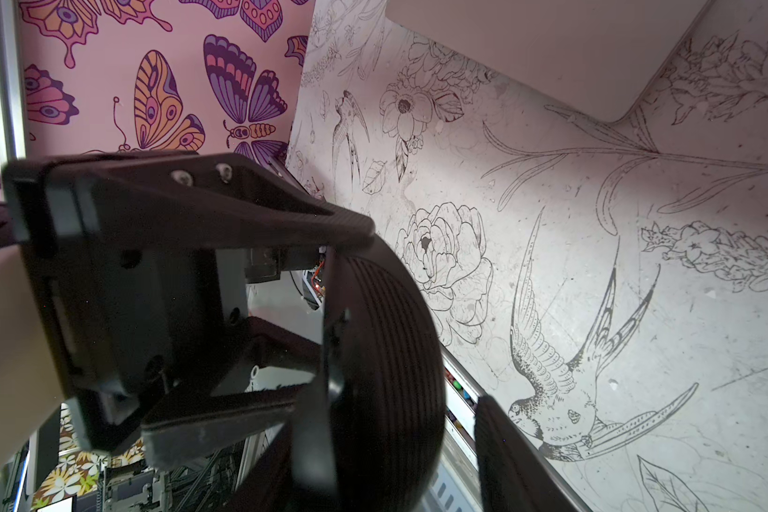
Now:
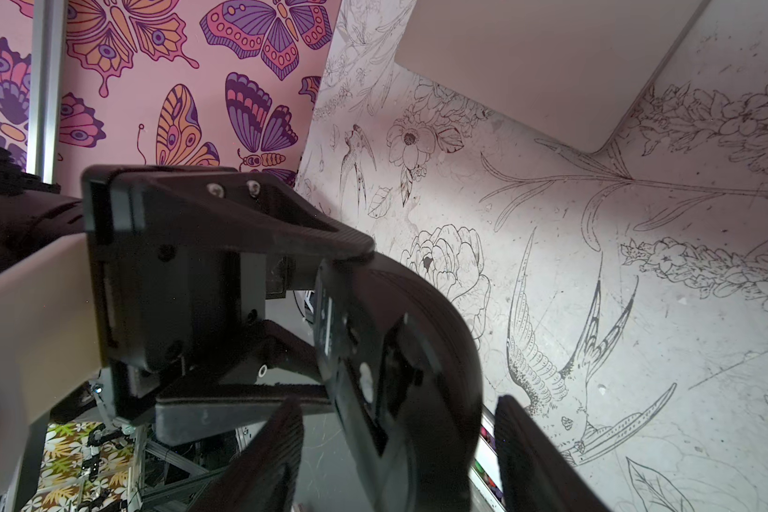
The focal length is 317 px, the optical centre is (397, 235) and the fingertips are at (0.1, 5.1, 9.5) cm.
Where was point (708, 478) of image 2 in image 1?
[728, 484]
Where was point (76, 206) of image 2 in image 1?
out of view
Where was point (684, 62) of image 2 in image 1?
[732, 6]
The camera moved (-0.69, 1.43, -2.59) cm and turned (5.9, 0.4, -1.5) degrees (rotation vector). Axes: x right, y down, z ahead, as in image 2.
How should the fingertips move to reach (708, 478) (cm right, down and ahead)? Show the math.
Match in image 1: (728, 484)
Lens distortion: small
With the camera's turn undone = (728, 484) rotated by (-5.9, -0.4, 1.5) degrees = (747, 549)
Shift in y = 549 − 478 = 71 px
Pixels from centre = 549 − 235 = 314 px
Depth = (focal length × move down − pixels from centre × move ahead) ÷ shift = (317 × 1.43 − 314 × (-2.59)) ÷ 71 = (453.31 − (-813.26)) ÷ 71 = 1266.57 ÷ 71 = 17.8 cm
Right of the camera ≈ 17.5 cm
Down from the camera ≈ 12.8 cm
From the fingertips = (right, down, depth) − fingertips = (17.5, 12.8, 17.8) − (0.1, 5.1, 9.5) = (17.4, 7.7, 8.3) cm
Between the fingers? no
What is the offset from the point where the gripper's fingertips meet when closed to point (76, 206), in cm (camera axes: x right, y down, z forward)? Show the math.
Match in image 1: out of view, so can't triangulate
Depth by eye ≈ 16.2 cm
Right of the camera = (x − centre x) × depth ÷ focal length = (76 − 397) × 16.2 ÷ 317 = -16.4 cm
Down from the camera = (y − centre y) × depth ÷ focal length = (206 − 235) × 16.2 ÷ 317 = -1.5 cm
From the fingertips = (right, down, depth) − fingertips = (-16.4, -1.5, 16.2) − (0.1, 5.1, 9.5) = (-16.5, -6.6, 6.7) cm
Between the fingers? no
